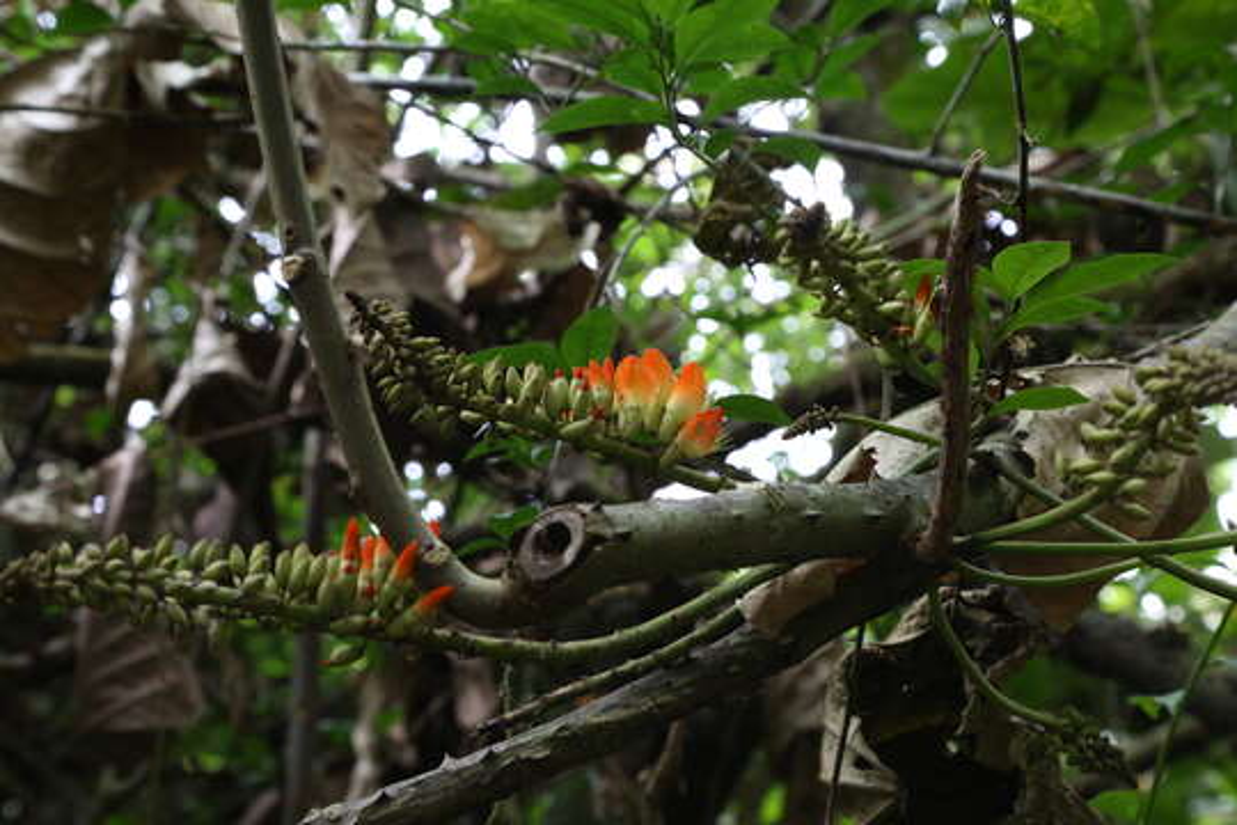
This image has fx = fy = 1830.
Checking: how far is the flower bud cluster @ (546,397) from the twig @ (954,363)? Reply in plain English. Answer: Going straight from the flower bud cluster @ (546,397) to the twig @ (954,363) covers 0.21 metres.
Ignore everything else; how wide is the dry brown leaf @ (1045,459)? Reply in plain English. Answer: The real width of the dry brown leaf @ (1045,459) is roughly 0.15 metres.
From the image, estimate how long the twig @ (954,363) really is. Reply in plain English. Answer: Measured along its longest side, the twig @ (954,363) is about 0.19 metres.
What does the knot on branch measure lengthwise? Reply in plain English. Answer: The object referred to as the knot on branch is roughly 0.04 metres long.
